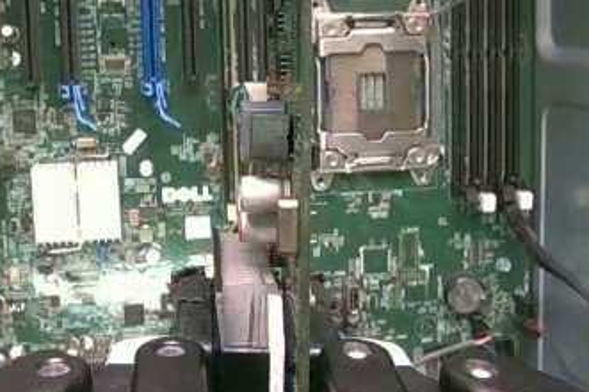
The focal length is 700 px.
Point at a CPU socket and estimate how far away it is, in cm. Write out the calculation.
Position in the image: (378, 95)
Opposite edges: (372, 13), (377, 169)
Span in pixels = √((377 − 372)² + (169 − 13)²) = 156 px
True span ≈ 8.3 cm
Distance from the camera = focal length × true span ÷ span in pixels = 700 × 8.3 ÷ 156 = 37.2 cm
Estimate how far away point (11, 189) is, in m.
0.362
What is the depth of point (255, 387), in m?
0.114
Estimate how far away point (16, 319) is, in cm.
36.5
